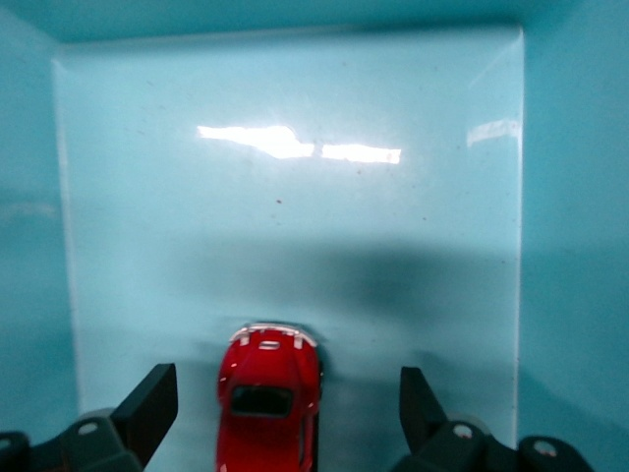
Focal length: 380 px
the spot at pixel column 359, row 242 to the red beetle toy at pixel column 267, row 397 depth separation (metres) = 0.028
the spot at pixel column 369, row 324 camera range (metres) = 0.183
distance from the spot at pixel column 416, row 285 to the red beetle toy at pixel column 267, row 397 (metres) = 0.083
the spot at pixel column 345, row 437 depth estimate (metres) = 0.188
